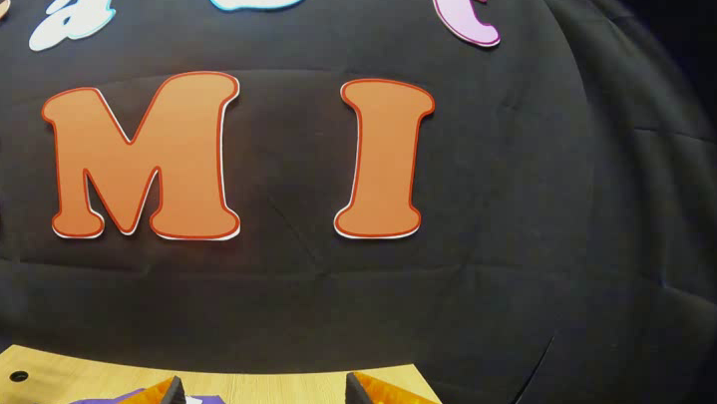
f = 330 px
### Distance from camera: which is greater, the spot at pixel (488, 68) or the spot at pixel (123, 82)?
The spot at pixel (488, 68).

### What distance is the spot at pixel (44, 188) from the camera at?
About 35.5 cm.

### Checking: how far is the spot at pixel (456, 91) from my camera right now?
About 53.8 cm.

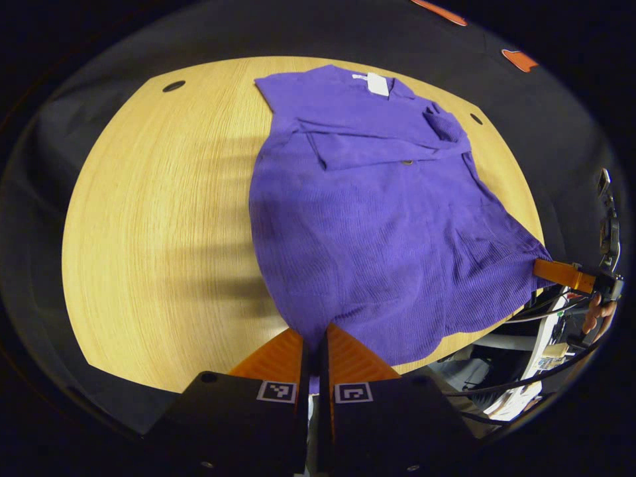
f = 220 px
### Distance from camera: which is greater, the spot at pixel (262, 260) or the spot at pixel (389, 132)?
The spot at pixel (389, 132).

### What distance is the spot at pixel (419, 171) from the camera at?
About 29.9 cm.

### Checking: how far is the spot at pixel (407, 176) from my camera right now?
About 29.2 cm.

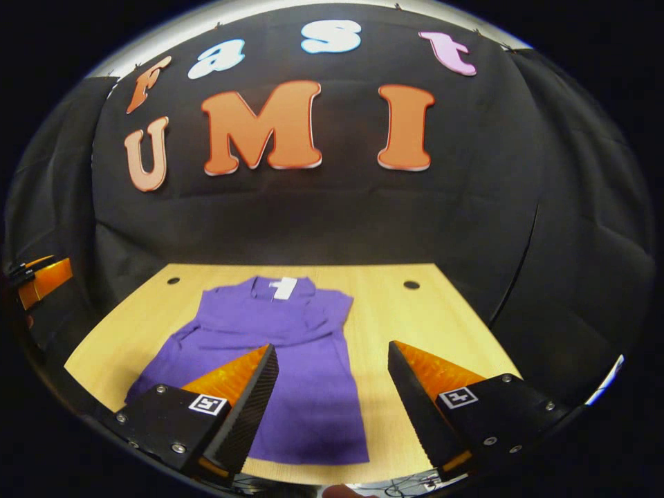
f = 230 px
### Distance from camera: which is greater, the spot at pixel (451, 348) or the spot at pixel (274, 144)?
The spot at pixel (274, 144).

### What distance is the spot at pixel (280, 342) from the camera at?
About 40.1 cm.

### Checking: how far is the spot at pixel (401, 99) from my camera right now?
About 45.2 cm.

